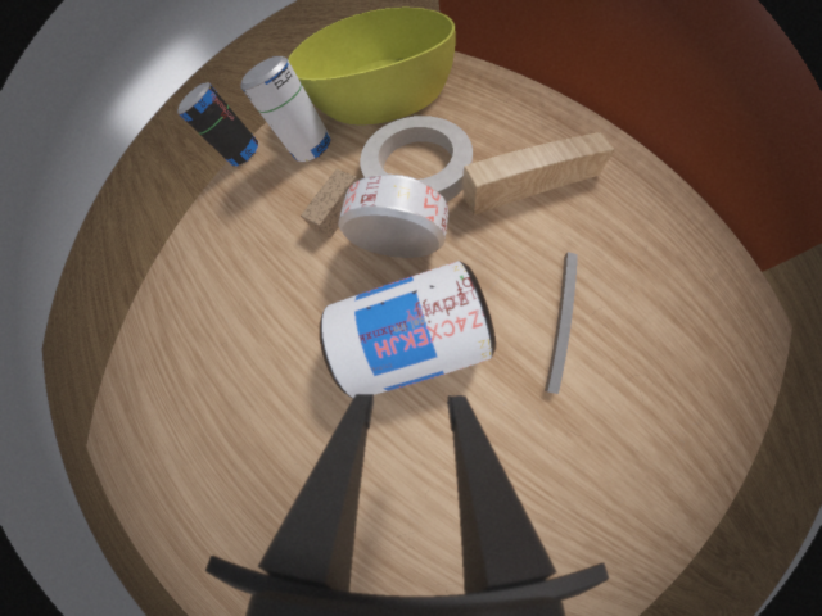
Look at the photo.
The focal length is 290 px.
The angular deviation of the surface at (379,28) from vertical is 8 deg.
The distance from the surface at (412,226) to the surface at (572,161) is 17 centimetres.
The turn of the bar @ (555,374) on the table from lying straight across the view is 76 deg.
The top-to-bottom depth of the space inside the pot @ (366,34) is 9 centimetres.
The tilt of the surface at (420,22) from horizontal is 85 deg.
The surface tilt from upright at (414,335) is 75 deg.
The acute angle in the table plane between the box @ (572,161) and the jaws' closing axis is 21 deg.
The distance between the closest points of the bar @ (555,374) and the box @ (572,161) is 7 centimetres.
